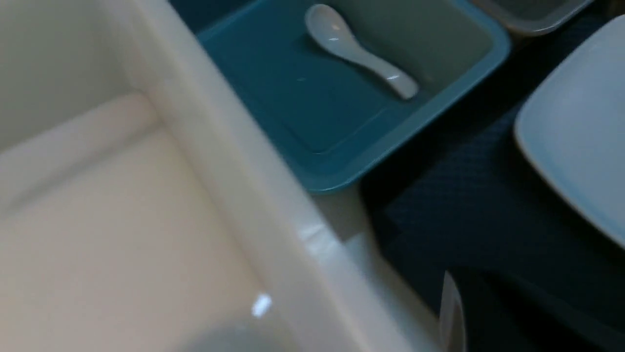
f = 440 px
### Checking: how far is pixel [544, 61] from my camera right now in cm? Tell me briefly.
About 46cm from the camera.

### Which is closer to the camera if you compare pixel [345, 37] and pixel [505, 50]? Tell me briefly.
Pixel [505, 50] is closest.

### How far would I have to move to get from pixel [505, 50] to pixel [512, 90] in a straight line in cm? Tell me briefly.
Best guess: 9cm.

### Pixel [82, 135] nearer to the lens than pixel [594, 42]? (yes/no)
yes

